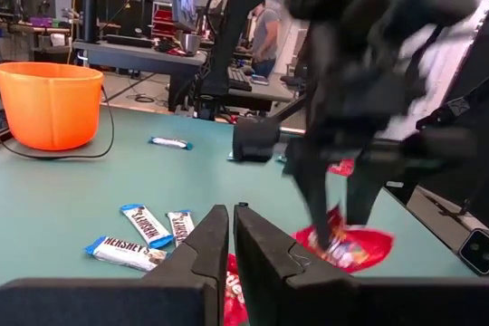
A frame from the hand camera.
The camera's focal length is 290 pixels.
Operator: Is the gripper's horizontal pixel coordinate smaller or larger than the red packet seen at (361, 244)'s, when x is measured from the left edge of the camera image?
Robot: Smaller.
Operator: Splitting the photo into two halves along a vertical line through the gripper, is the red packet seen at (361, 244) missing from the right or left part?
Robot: Left.
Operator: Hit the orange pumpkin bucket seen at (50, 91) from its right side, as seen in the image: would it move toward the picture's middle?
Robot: No.
